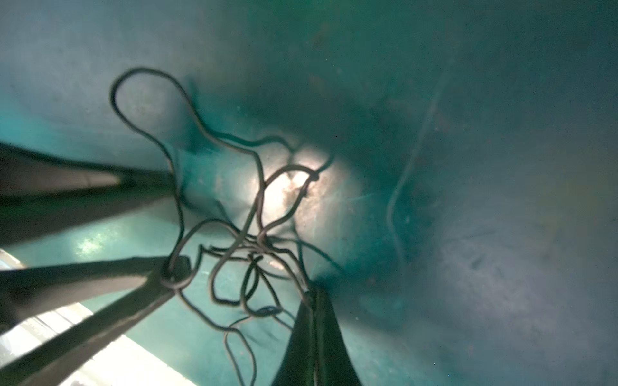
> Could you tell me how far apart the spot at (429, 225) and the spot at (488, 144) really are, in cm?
3 cm
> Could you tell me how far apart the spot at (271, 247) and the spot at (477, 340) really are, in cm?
9 cm
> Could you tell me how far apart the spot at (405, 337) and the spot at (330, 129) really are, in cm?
9 cm
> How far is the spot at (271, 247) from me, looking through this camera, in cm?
10 cm
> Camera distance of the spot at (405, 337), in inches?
4 in
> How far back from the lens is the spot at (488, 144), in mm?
65 mm
